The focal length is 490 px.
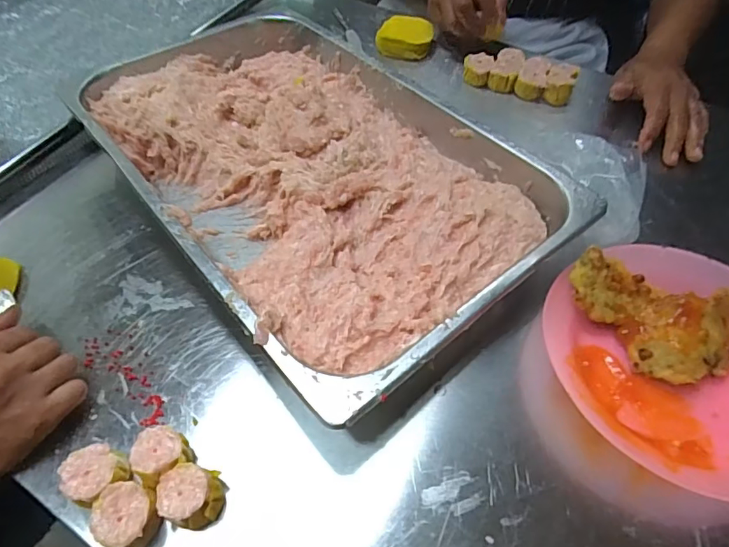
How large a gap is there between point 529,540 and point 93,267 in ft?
1.480

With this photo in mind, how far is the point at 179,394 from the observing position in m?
0.401

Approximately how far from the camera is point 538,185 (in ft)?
1.563

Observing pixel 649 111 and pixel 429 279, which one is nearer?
pixel 429 279

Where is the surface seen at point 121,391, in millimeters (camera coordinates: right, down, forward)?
(-200, 98, 401)

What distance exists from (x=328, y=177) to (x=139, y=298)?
0.218 m

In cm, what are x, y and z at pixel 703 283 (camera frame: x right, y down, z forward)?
(30.6, 0.8, 44.4)

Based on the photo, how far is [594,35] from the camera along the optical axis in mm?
863

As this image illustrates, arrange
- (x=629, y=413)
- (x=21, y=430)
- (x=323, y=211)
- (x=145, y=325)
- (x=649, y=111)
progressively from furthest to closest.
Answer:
(x=649, y=111), (x=323, y=211), (x=145, y=325), (x=629, y=413), (x=21, y=430)

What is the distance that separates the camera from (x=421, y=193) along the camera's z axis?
49.2 cm

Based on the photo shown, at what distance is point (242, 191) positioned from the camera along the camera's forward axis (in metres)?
0.532

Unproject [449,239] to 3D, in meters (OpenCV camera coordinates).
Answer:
(0.079, -0.032, 0.454)

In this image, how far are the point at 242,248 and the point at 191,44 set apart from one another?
12.58 inches

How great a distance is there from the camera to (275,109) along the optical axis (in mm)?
551

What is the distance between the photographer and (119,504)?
322 mm

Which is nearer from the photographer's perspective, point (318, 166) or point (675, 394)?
point (675, 394)

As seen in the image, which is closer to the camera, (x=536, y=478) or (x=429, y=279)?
(x=536, y=478)

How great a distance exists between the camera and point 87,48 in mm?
708

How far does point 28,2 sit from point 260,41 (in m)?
0.432

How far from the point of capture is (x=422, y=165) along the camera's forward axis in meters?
0.513

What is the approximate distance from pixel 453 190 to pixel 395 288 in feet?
0.469

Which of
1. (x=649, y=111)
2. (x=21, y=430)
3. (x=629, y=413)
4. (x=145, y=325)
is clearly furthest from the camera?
(x=649, y=111)

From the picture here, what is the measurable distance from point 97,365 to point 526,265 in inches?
14.55
